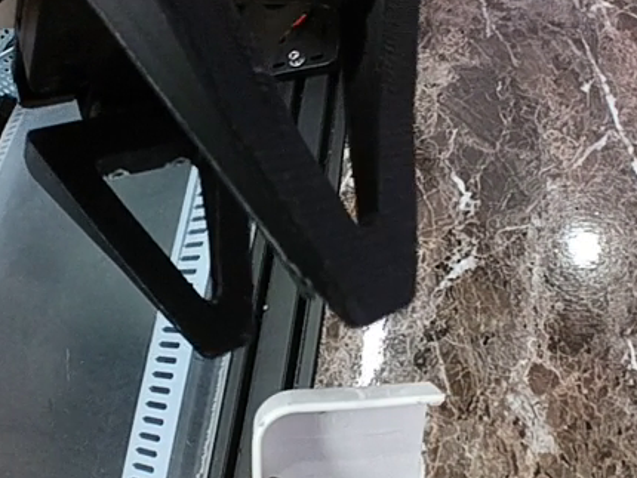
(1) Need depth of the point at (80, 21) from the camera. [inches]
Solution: 3.6 inches
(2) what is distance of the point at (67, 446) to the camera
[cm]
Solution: 32.8 centimeters
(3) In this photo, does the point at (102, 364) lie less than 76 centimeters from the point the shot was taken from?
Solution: yes
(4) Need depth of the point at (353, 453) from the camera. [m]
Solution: 0.098 meters
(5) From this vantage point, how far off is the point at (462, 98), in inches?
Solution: 13.2 inches
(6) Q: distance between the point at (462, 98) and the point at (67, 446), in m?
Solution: 0.384 meters
